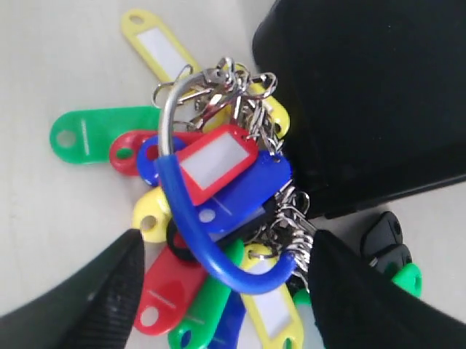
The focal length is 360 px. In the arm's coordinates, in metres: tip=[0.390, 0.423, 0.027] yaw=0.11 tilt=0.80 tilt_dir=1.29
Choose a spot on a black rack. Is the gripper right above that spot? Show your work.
Black rack: pixel (363, 94)
Where the gripper would land: (208, 260)
Offset right in the image: about 0.047 m
Offset up in the image: about 0.062 m
Image right, in the arm's axes = (cos(yaw), sin(yaw)) = (cos(0.11), sin(0.11)) = (0.994, 0.110)
Image up, in the arm's axes = (-sin(yaw), cos(yaw)) = (-0.110, 0.994)
Move = offset right * image right + offset up * image up = 0.047 * (0.994, 0.110) + 0.062 * (-0.110, 0.994) = (0.040, 0.067) m
New position = tip + move = (0.390, 0.423) + (0.040, 0.067) = (0.430, 0.490) m
Distance to move = sqrt(0.040^2 + 0.067^2) = 0.078 m
Lined up (within 0.02 m)? 0.078 >= 0.02, so no
